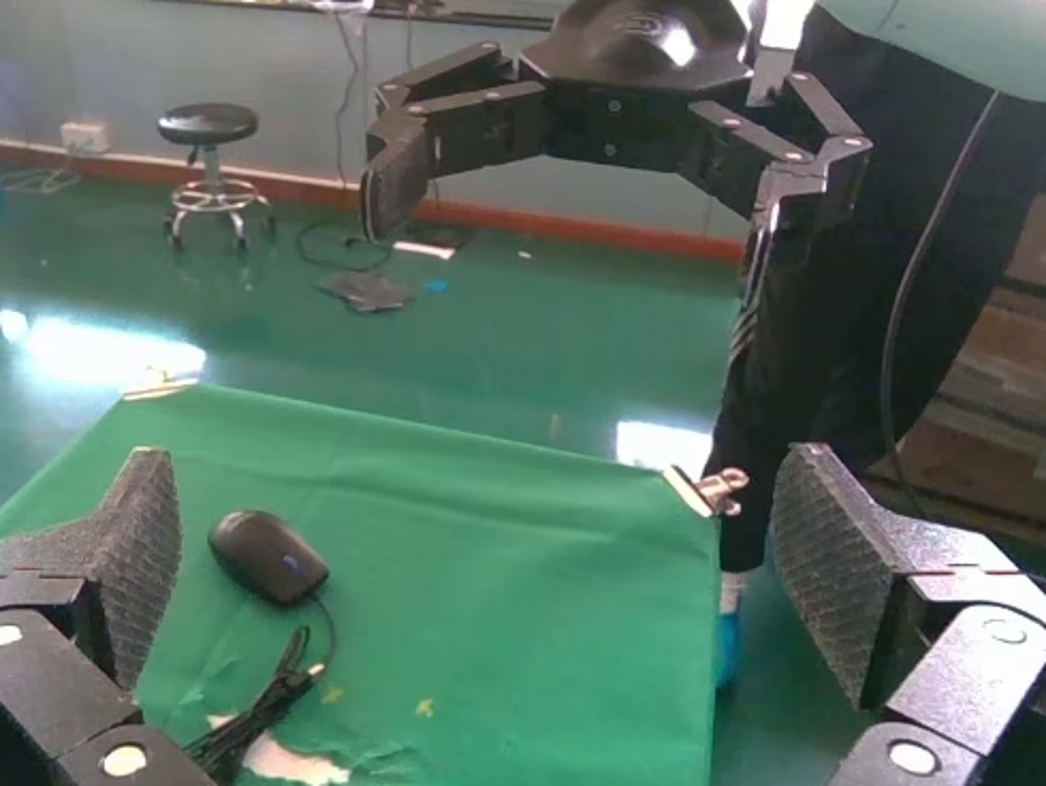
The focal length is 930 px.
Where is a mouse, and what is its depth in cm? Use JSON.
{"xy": [270, 558], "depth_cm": 72.3}
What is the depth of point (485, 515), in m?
0.810
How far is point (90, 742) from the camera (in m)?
0.088
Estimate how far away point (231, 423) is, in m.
0.901
